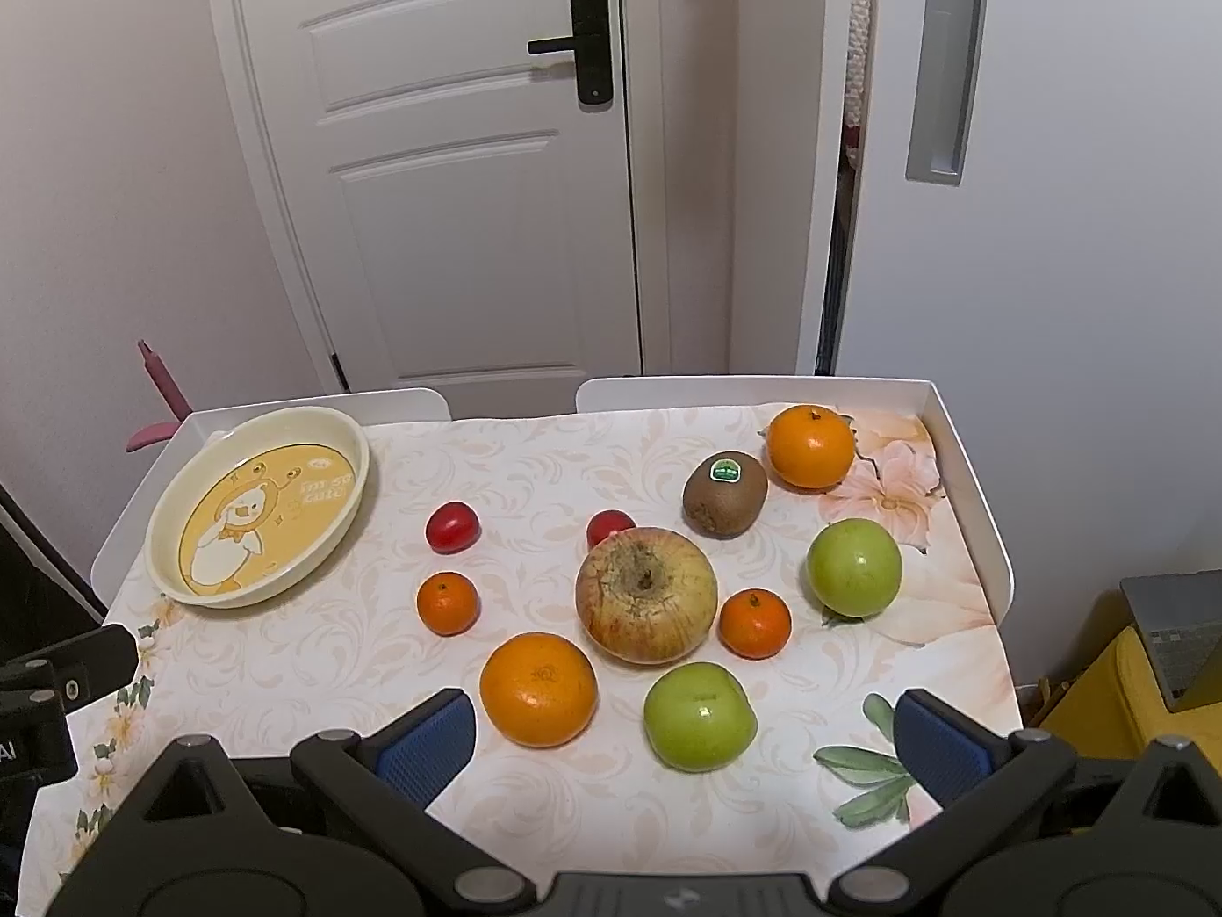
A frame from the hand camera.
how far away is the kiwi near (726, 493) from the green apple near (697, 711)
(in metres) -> Approximately 0.153 m.
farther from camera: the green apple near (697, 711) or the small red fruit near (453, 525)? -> My answer is the small red fruit.
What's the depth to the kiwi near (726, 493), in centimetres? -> The kiwi near (726, 493) sits about 39.8 cm away.
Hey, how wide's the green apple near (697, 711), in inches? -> 2.0 in wide.
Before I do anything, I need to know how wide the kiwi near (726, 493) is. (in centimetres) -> 4.9 cm or so.
